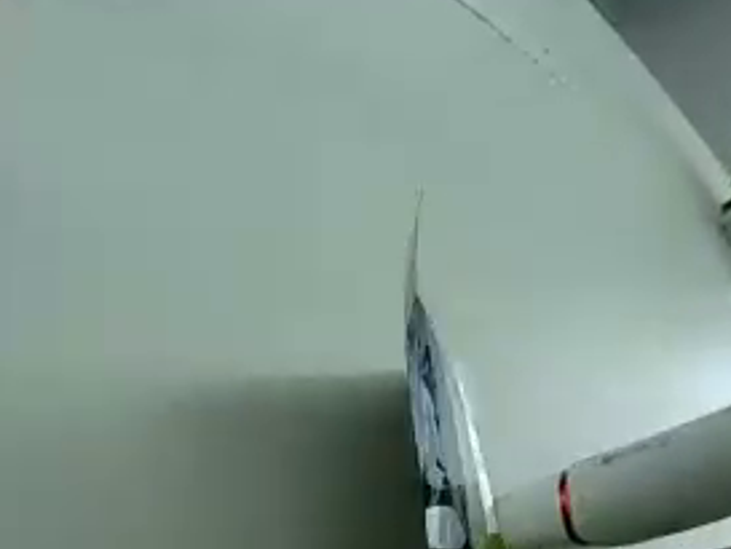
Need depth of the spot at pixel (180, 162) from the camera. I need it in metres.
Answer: 0.174 m
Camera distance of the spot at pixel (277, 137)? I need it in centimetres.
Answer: 20.9 cm
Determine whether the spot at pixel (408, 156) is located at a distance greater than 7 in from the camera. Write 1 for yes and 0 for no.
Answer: 1
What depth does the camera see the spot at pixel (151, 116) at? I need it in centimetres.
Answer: 17.4 cm
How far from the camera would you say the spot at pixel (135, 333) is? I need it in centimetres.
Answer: 13.9 cm
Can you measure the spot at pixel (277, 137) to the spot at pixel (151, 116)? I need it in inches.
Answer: 2.0 in
